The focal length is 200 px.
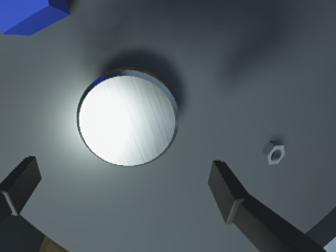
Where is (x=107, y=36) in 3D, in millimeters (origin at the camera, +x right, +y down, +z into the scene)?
(-52, -79, 155)

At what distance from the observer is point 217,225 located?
0.267 m

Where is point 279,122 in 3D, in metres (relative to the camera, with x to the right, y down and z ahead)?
(0.136, -0.002, 0.213)

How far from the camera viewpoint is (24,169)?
0.080 m

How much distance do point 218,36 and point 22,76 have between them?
7.81 inches

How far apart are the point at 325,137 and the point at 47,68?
0.381 m

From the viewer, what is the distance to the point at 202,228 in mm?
265

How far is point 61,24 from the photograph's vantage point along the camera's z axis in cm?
14.3

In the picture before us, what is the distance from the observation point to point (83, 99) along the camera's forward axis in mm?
140

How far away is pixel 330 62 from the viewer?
19.5cm

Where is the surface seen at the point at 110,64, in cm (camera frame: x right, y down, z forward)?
(-5.1, -5.5, 16.4)

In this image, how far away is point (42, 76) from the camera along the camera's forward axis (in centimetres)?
15.8

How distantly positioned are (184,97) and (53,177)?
6.99 inches

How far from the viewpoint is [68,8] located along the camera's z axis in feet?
0.446

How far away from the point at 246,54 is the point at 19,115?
0.247 m

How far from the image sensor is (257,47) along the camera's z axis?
176 millimetres
